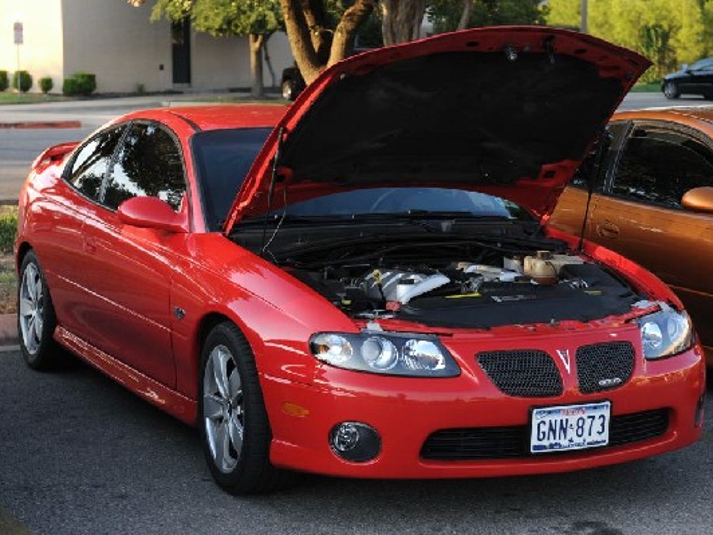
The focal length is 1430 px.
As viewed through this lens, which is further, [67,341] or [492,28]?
[67,341]

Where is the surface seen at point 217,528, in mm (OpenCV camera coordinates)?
(-509, 959, 5241)

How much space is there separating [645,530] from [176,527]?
1729mm

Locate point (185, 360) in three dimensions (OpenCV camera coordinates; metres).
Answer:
(-0.72, 0.39, 6.02)

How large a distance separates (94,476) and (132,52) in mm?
40619

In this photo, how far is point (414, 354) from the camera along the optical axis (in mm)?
5201

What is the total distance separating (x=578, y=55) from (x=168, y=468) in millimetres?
2456

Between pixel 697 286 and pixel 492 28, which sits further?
pixel 697 286

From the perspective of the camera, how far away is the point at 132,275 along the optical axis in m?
6.48

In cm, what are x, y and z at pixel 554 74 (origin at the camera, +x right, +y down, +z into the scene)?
(85, -83, 609)

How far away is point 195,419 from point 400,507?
1015 millimetres

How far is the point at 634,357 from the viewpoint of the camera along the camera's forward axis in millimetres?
5448

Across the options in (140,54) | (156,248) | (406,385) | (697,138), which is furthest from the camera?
(140,54)

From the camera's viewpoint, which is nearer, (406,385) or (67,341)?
(406,385)

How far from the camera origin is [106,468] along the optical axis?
6.04m

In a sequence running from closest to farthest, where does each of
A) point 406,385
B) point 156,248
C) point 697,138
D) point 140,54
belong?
point 406,385
point 156,248
point 697,138
point 140,54

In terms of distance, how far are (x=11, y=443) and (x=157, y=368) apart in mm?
764

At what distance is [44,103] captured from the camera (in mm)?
39671

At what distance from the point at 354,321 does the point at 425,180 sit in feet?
4.87

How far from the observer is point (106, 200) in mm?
7074

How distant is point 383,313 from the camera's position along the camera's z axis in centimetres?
545

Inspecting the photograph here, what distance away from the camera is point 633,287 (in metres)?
6.08

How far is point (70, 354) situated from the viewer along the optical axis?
309 inches
